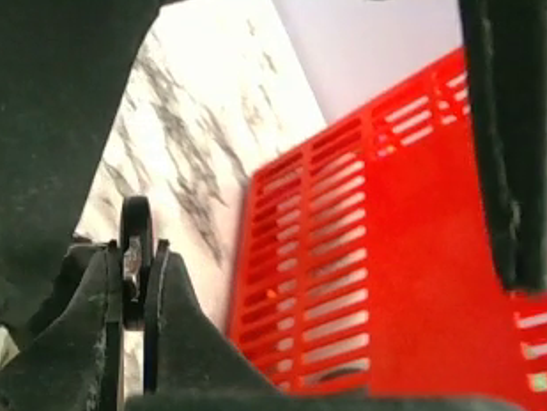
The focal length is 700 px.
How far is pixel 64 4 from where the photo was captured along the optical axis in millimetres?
120

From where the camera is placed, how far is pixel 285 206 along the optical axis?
50.1cm

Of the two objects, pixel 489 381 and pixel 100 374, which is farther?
pixel 489 381

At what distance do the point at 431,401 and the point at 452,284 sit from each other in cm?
33.8

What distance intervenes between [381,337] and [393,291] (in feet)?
0.09

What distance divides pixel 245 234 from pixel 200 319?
1.328 feet

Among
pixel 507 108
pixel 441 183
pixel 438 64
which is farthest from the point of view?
pixel 438 64

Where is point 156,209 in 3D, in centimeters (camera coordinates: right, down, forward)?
(-7.6, 0.3, 44.7)

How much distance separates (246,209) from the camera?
529 millimetres

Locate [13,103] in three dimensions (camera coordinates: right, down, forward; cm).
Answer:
(-4.1, -1.6, 10.5)

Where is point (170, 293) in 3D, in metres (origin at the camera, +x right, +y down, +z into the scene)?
(-0.017, 0.015, 0.115)

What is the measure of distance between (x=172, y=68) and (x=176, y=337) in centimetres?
45.3

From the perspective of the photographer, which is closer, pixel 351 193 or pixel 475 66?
pixel 475 66

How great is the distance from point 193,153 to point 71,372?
0.44 metres

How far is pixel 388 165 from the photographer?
17.78 inches

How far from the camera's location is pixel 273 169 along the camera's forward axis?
53.9cm

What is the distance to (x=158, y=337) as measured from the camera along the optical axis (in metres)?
0.10

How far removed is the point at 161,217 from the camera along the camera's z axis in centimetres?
44.8

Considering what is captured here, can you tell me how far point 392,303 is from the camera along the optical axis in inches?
14.92

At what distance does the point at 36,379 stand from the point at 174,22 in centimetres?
50.9

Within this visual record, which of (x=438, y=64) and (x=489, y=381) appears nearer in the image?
(x=489, y=381)

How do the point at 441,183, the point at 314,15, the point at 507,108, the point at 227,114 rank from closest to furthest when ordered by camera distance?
the point at 507,108, the point at 441,183, the point at 227,114, the point at 314,15

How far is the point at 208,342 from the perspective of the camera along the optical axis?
0.310 feet
